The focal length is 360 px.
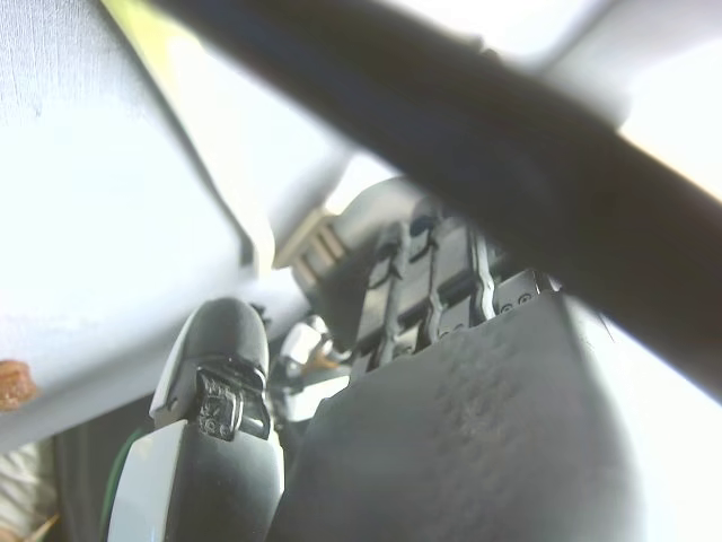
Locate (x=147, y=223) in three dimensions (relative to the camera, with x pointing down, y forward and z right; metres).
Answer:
(-0.039, 0.247, -0.159)

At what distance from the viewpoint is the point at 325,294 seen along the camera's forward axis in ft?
1.325

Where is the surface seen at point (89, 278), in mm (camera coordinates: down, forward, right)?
(-2, 267, -216)

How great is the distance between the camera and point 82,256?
9.45 inches

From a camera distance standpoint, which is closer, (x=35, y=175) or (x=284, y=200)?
(x=35, y=175)

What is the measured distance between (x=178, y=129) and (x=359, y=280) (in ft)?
0.712

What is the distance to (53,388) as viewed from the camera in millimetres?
407

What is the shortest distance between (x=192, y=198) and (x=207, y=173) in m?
0.025

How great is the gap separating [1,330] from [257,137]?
0.781 ft

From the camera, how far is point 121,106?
164mm

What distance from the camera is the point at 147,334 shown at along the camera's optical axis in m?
0.424

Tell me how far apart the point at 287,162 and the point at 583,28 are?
328 millimetres

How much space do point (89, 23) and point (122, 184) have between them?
0.096 metres

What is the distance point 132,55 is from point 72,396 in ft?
1.655

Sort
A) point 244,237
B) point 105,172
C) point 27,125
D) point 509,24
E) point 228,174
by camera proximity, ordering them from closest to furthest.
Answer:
point 27,125 < point 105,172 < point 228,174 < point 509,24 < point 244,237

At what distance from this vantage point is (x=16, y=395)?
0.293 metres

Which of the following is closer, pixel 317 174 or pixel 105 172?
pixel 105 172

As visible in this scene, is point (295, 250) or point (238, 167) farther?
point (295, 250)

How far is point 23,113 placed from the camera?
14.2 centimetres

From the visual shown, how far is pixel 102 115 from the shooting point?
16.2 cm

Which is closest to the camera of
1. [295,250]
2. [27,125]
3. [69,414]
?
[27,125]

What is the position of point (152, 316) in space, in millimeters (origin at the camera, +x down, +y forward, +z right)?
(38, 387, -244)

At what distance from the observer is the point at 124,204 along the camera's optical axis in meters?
0.220
